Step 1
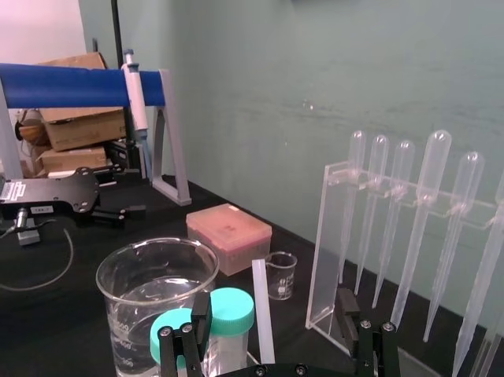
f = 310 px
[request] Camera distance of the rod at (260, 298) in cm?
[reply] 16.6 centimeters
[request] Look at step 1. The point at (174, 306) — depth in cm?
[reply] 20.7 centimeters
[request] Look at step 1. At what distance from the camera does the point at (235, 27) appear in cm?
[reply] 95.6 centimeters
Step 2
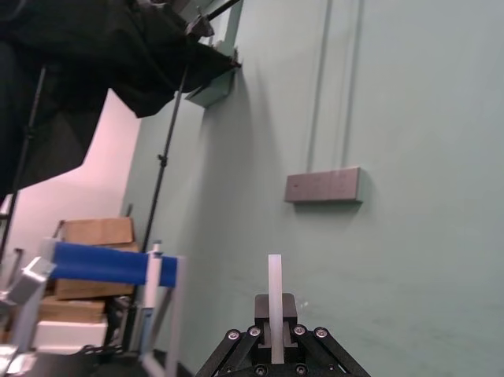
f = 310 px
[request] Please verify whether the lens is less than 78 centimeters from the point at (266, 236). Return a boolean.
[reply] false
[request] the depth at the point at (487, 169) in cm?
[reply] 60.0 centimeters
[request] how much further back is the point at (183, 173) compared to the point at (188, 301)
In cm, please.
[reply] 34.3 centimeters
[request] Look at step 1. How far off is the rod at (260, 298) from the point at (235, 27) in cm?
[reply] 97.7 centimeters
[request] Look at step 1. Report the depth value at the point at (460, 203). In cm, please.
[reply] 21.2 centimeters
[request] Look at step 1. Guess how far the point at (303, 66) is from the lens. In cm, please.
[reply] 79.4 centimeters
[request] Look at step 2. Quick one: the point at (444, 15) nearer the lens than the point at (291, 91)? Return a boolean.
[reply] true
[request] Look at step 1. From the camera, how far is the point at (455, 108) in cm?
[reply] 55.7 centimeters
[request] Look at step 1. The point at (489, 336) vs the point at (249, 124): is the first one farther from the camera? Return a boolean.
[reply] false
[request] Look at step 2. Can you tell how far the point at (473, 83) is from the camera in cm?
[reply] 65.6 centimeters
